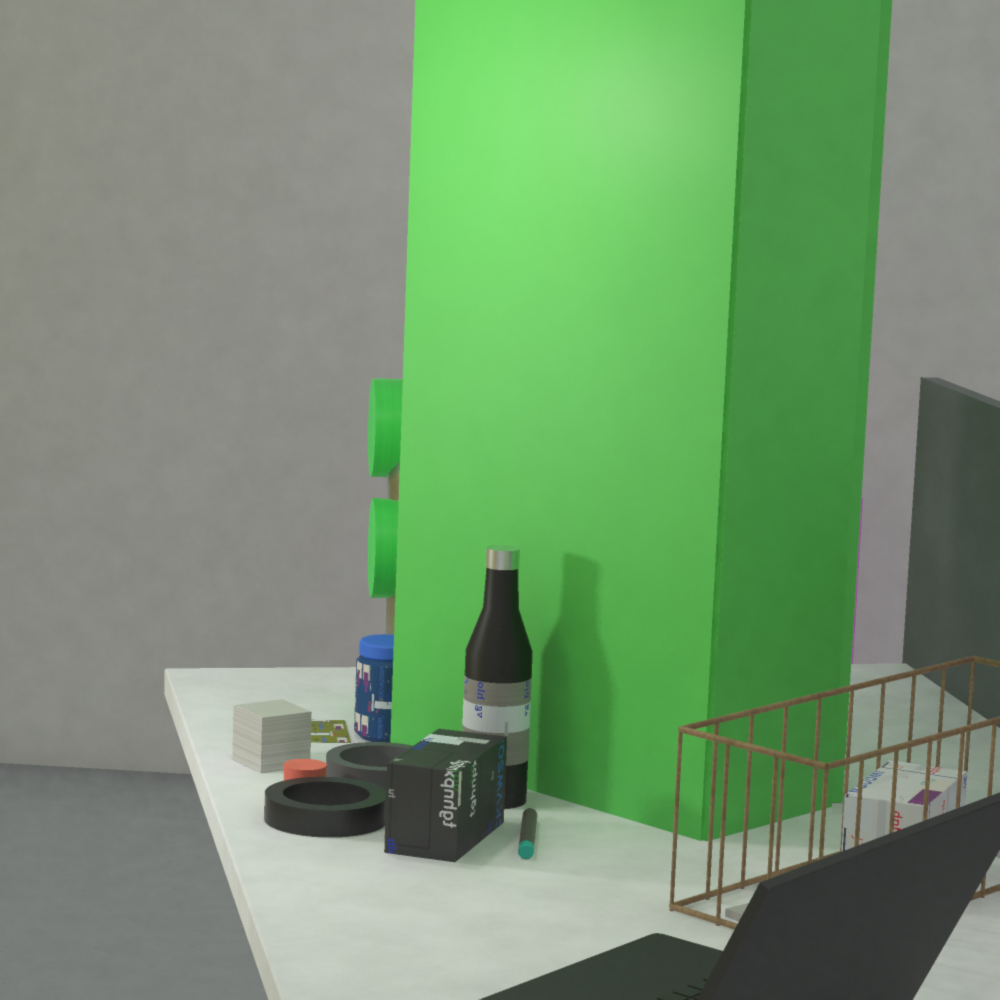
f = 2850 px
### From the spot at pixel (374,618), how far is the card seen at (329,731) in m? Roughly is fine.
3.2 metres

### Could you estimate how much farther the spot at pixel (358,523) is from the camera than the card seen at (329,731) in m? Roughly is fine.
3.1 metres

### Estimate, in the real 3D scene, the distance from the box seen at (445,794) to the bottle seen at (501,670). [m] Roughly is fine.
0.2 metres

### Would the box seen at (445,794) be farther from the viewpoint than the spot at pixel (133,198)?
no

### Distance of the marker seen at (527,833) from the lens in m? Roughly is fine.
2.4 metres

### how far away is the marker seen at (527,833) from the spot at pixel (133,198)
[m] Roughly is fine.
3.6 metres

### quick q: the spot at pixel (264,326) under 3 metres from the cam?
no

